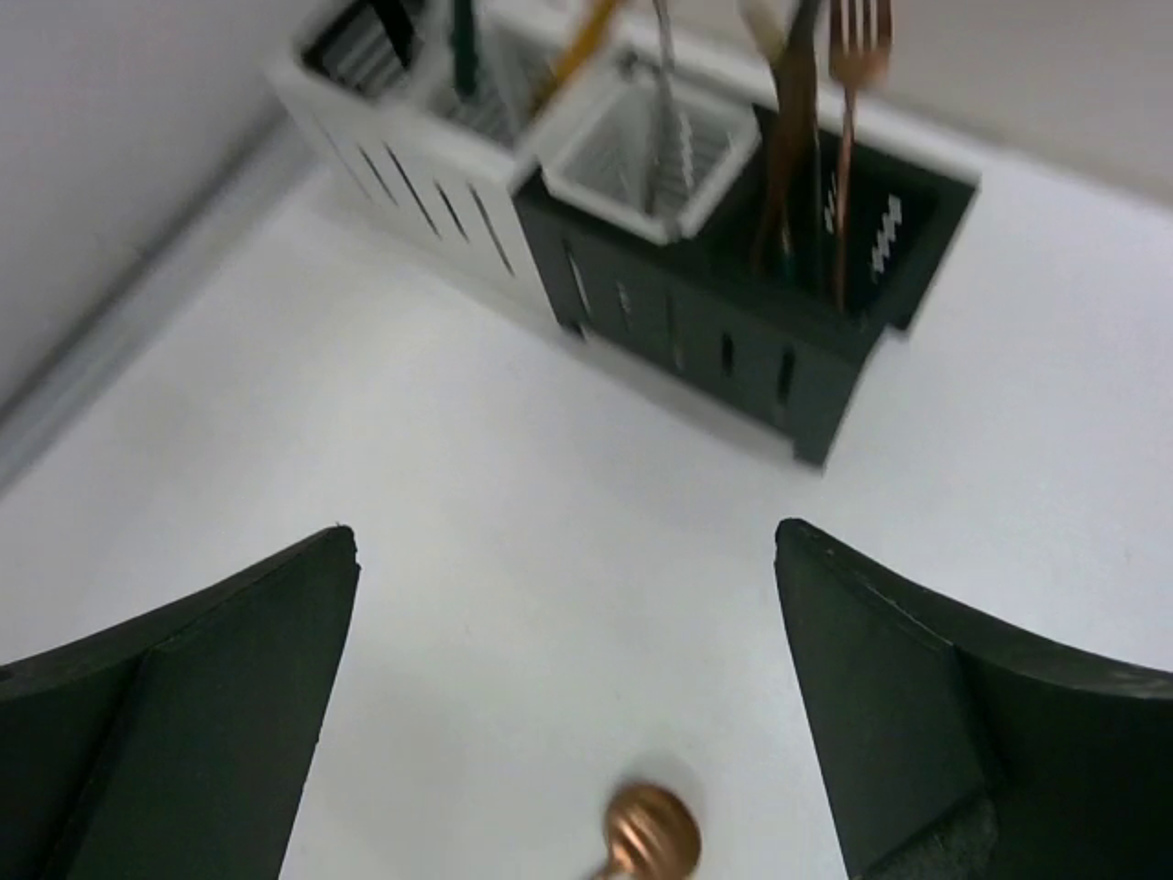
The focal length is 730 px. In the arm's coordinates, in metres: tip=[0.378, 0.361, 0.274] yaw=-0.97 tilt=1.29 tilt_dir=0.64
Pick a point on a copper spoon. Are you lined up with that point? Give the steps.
Copper spoon: at (649, 825)
Spot straight below the gripper: (652, 673)
Error right in the picture ≈ -0.003 m
Error up in the picture ≈ -0.070 m
Picture right, in the arm's axes = (cos(yaw), sin(yaw)) = (cos(-0.97), sin(-0.97)) = (0.565, -0.825)
Picture up, in the arm's axes = (-sin(yaw), cos(yaw)) = (0.825, 0.565)
Move = error right * picture right + error up * picture up = -0.003 * (0.565, -0.825) + (-0.070) * (0.825, 0.565) = (-0.059, -0.037) m
New position = tip + move = (0.378, 0.361) + (-0.059, -0.037) = (0.319, 0.324) m
Distance to move = sqrt((-0.059)^2 + (-0.037)^2) = 0.070 m
Lined up (within 0.02 m)? 0.070 >= 0.02, so no
